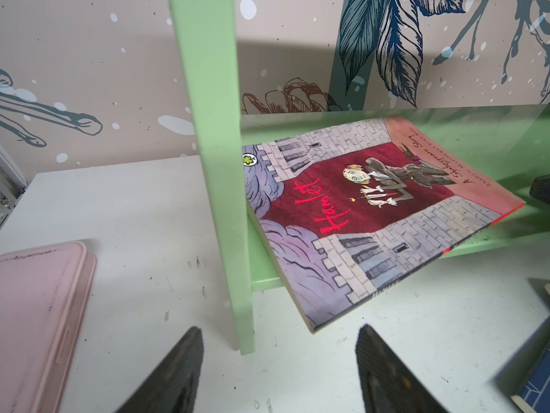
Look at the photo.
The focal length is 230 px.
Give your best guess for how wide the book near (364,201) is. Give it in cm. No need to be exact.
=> 13
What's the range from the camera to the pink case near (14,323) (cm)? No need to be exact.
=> 19
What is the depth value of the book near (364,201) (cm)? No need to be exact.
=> 17
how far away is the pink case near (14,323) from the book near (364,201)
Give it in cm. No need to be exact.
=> 30
